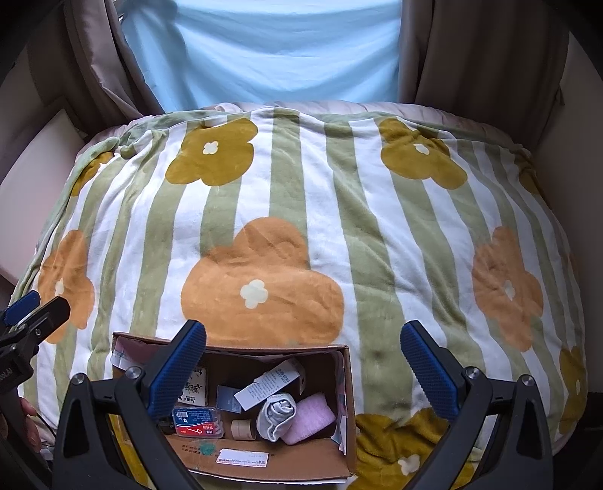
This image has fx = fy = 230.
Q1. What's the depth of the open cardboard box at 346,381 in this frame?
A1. Looks like 0.207 meters.

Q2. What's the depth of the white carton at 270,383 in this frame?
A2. Looks like 0.235 meters.

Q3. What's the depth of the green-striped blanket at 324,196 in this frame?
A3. Looks like 0.434 meters.

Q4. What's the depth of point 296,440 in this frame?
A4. Looks like 0.224 meters.

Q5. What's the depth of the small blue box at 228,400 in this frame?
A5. Looks like 0.252 meters.

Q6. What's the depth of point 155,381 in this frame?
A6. Looks like 0.062 meters.

